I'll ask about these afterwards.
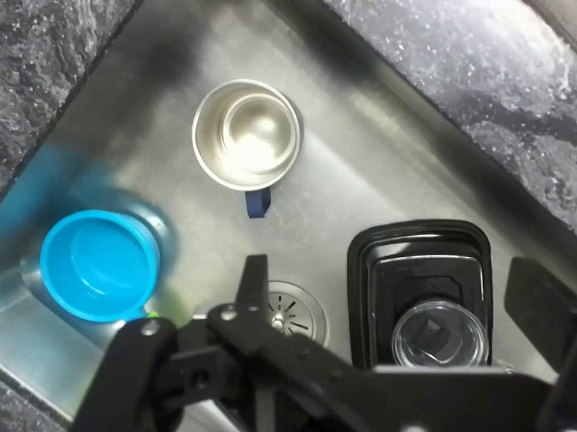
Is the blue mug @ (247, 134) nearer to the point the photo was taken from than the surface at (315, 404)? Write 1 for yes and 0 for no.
0
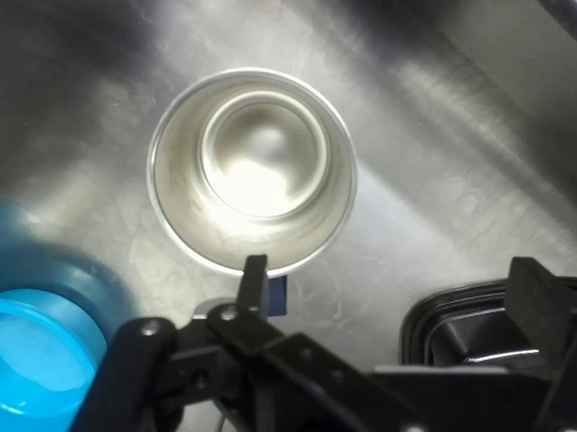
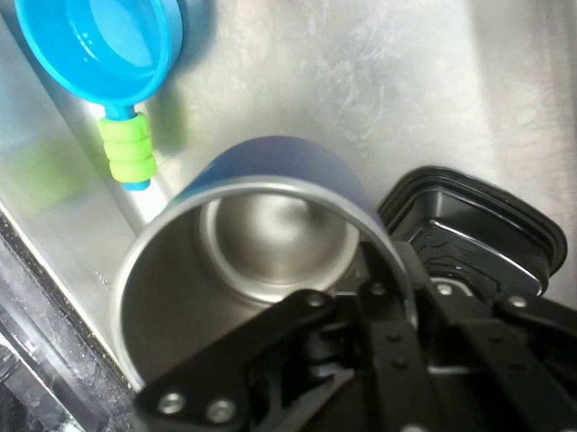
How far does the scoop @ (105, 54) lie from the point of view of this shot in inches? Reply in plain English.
The depth is 15.0 in.
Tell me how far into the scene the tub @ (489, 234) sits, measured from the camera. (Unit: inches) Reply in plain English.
The depth is 13.0 in.
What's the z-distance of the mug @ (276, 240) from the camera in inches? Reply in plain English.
Approximately 8.7 in.
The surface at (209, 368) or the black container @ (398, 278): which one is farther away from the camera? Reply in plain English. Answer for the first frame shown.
The black container @ (398, 278) is farther.
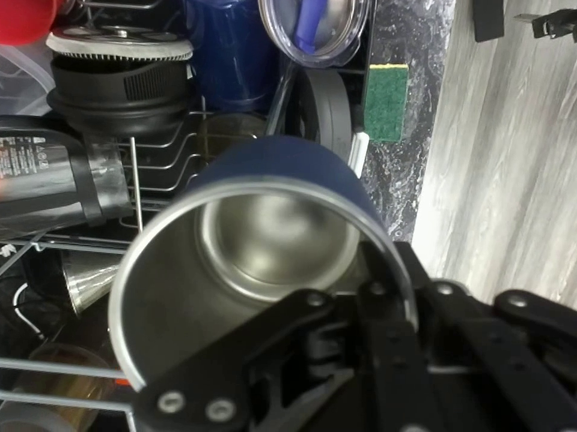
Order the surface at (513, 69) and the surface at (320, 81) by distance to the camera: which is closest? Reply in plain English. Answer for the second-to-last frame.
Looks like the surface at (513, 69).
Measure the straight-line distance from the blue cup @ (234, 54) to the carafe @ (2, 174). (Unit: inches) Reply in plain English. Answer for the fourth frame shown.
About 8.2 in.
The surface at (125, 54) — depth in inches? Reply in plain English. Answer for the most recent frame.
Looks like 11.0 in.
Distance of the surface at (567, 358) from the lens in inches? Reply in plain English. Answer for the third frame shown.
Approximately 4.1 in.
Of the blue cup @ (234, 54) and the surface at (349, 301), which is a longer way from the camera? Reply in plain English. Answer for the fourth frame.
The blue cup @ (234, 54) is further.
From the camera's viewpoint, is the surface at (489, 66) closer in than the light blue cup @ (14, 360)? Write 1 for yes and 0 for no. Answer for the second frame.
1
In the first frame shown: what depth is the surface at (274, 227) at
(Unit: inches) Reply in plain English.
Roughly 19.0 in.
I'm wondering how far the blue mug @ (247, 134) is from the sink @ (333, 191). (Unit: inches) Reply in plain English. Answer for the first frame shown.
roughly 4.3 in
